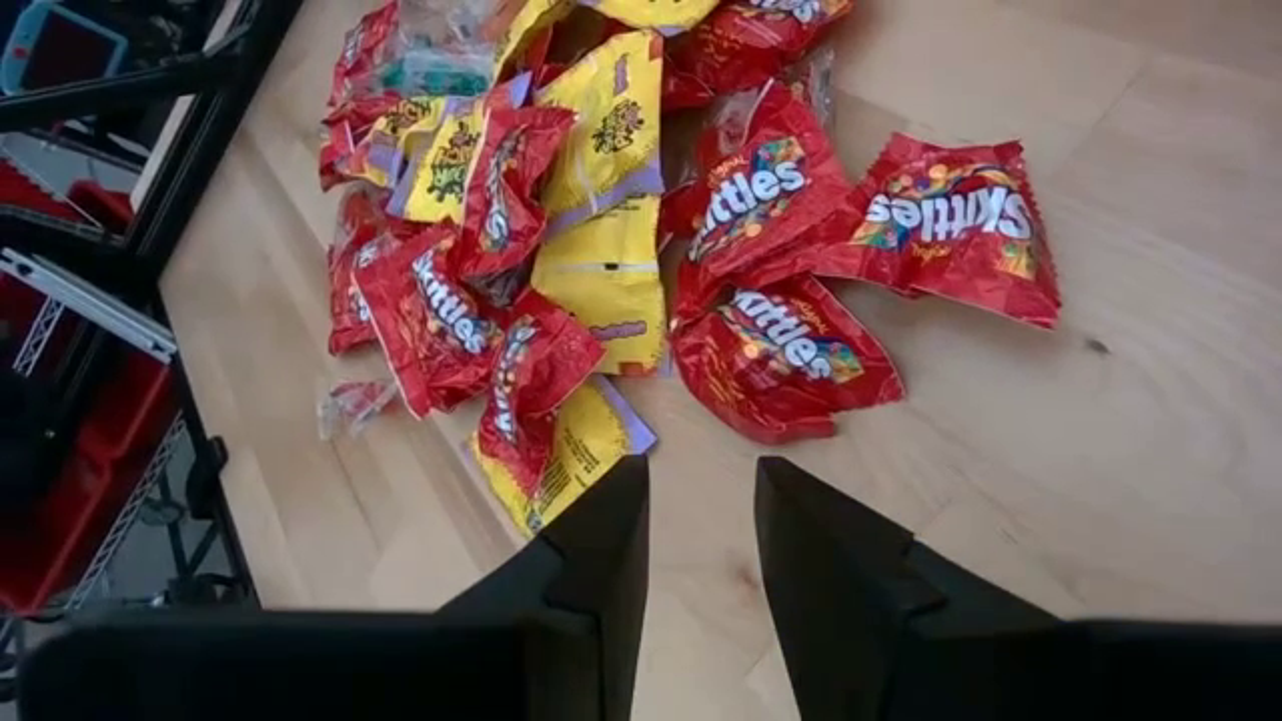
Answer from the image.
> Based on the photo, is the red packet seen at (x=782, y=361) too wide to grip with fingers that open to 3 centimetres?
yes
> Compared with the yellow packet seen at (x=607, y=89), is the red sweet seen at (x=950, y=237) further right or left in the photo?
right
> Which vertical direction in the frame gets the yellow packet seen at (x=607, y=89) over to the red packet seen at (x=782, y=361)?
down
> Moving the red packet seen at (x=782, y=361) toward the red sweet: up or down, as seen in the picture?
up
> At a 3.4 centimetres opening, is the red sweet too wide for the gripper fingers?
yes
